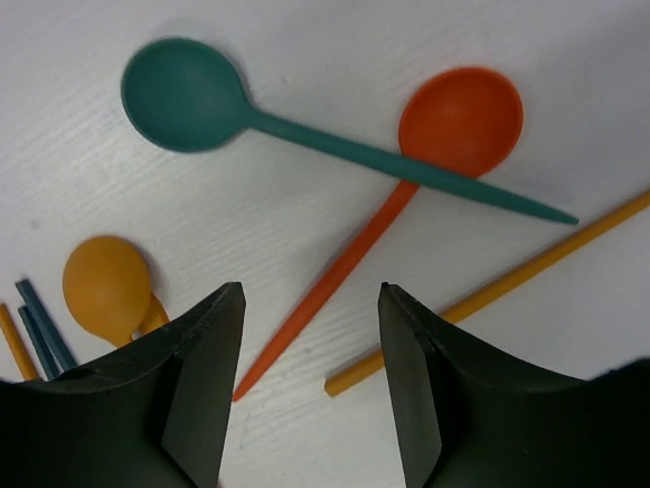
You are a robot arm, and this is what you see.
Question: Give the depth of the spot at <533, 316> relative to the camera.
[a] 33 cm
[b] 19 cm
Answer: [b]

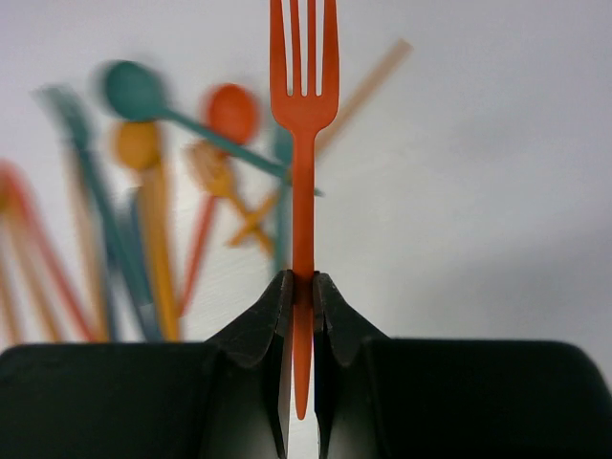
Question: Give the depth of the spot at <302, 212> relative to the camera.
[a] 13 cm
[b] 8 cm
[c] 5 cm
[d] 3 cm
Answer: [a]

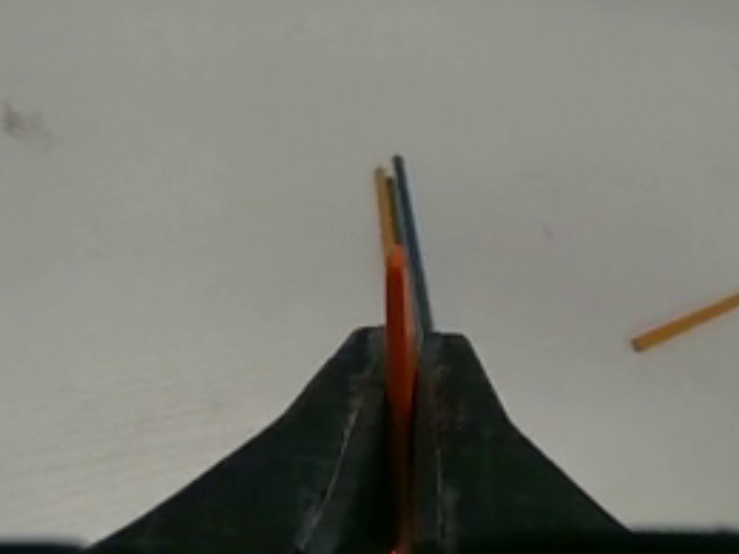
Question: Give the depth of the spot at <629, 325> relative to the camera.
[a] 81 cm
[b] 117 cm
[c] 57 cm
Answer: [c]

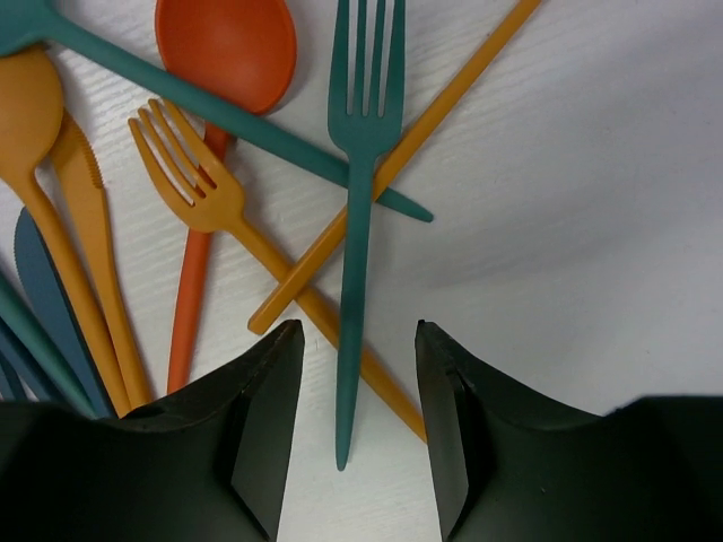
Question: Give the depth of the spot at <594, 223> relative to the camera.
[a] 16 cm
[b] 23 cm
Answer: [a]

